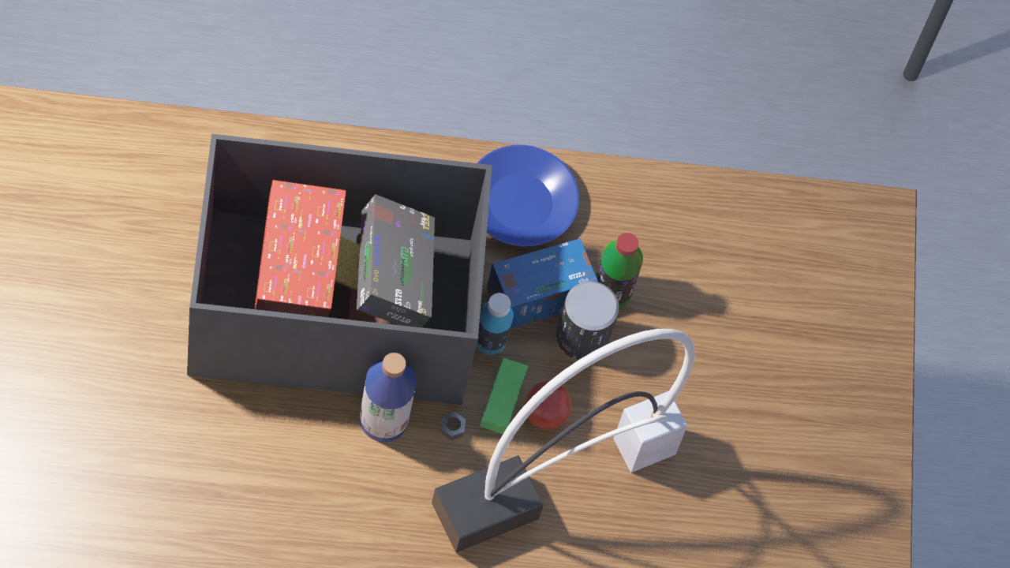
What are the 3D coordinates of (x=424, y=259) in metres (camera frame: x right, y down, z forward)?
(-0.110, -0.033, 4.233)

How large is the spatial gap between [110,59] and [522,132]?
0.74 metres

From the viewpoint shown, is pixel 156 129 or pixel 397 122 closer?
pixel 156 129

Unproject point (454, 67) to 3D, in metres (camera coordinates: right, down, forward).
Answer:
(-0.090, -0.385, 5.543)

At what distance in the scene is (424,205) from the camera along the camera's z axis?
432.4 cm

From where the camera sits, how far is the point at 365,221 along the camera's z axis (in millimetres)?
4254

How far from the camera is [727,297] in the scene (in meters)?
4.42

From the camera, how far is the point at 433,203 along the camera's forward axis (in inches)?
169.90

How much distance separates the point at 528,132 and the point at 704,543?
1.42 m

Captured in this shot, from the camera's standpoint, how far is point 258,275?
14.274 ft

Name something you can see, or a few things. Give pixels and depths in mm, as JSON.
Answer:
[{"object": "can", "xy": [586, 319], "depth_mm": 4257}, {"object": "bottle", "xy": [621, 267], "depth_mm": 4285}]

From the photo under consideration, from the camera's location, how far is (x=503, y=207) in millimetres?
4437

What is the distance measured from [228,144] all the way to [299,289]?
22.3 centimetres

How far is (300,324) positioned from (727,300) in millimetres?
664

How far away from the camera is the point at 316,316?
13.432 ft

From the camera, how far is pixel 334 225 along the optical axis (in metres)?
4.19

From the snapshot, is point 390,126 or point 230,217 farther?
point 390,126

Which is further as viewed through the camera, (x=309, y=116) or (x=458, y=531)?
(x=309, y=116)
